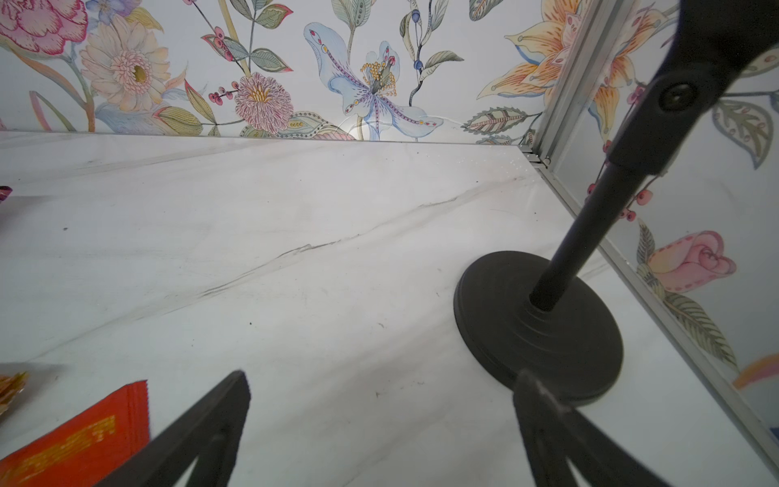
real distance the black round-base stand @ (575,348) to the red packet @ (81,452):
28.7 cm
